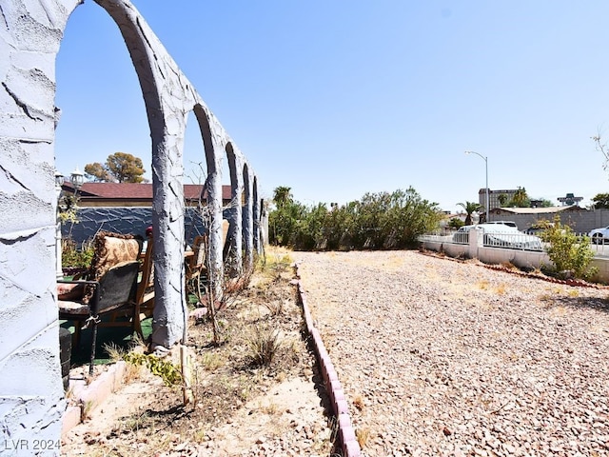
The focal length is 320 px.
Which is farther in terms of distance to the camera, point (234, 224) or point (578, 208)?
point (578, 208)

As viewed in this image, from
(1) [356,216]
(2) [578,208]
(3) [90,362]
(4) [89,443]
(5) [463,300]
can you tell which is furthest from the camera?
(2) [578,208]

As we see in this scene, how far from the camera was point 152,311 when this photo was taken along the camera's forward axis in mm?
3783

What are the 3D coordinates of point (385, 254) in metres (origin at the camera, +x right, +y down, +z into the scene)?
(4.26, 1.37, 16.97)

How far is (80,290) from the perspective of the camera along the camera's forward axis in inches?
148

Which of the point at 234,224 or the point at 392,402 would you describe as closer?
the point at 392,402

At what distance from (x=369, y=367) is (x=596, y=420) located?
1.85m

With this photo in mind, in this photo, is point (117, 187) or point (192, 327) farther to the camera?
point (117, 187)

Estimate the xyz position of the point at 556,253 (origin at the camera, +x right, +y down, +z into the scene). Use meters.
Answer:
(7.07, 0.71, 9.12)

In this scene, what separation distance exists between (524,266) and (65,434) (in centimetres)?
1226

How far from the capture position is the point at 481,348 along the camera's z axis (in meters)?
4.06

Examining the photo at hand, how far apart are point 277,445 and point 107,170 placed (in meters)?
50.5

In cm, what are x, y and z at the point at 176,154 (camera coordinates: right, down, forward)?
(-143, -82, 361)

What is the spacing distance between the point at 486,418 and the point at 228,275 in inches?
187

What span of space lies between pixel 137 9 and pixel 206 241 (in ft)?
9.14

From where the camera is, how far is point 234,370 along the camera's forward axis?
3.21 metres

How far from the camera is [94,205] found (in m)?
21.3

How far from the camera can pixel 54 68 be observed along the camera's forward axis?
169 centimetres

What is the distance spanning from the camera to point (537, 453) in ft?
7.32

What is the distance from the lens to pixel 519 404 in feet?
9.25

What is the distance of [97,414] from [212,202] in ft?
10.4

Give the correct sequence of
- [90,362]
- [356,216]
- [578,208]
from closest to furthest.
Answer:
[90,362]
[356,216]
[578,208]

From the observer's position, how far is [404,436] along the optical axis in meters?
2.40
